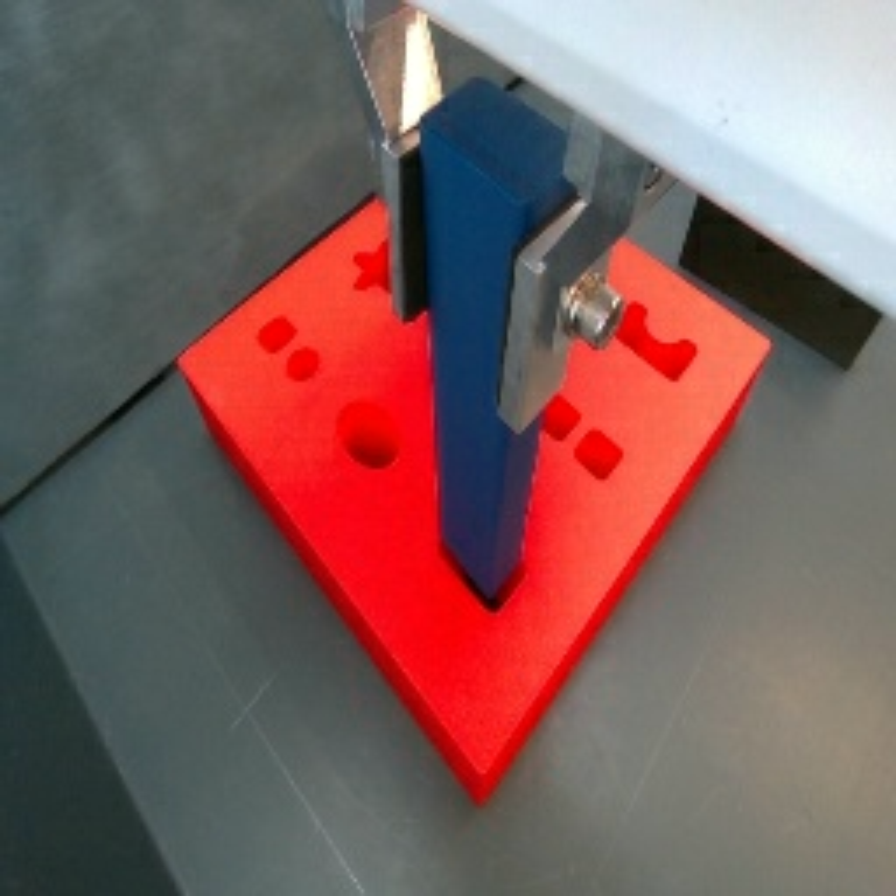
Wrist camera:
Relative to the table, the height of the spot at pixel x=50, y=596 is 0.0 centimetres.
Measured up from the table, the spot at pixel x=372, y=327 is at 5.0 centimetres.
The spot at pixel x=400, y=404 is 5.0 centimetres above the table.
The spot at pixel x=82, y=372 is 2.3 centimetres above the table.
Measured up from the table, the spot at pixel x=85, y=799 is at 2.4 centimetres.
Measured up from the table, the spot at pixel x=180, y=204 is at 5.1 centimetres.
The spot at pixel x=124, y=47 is 10.8 centimetres above the table.
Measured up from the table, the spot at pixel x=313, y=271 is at 4.9 centimetres.
